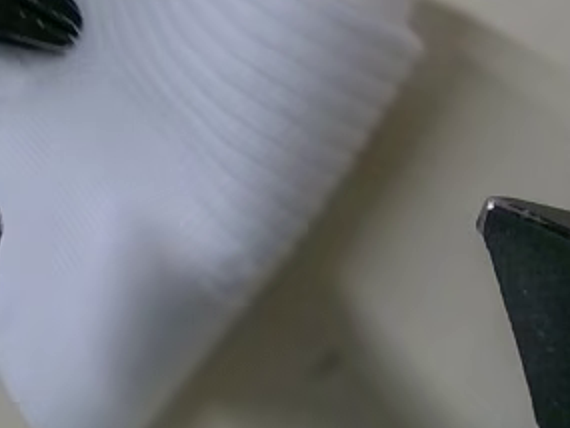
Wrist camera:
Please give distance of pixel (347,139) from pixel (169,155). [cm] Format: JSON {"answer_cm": 3.2}
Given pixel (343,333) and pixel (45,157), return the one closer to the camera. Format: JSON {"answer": "pixel (343,333)"}
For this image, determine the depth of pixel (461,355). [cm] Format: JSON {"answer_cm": 11.0}
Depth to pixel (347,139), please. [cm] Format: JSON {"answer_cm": 11.9}
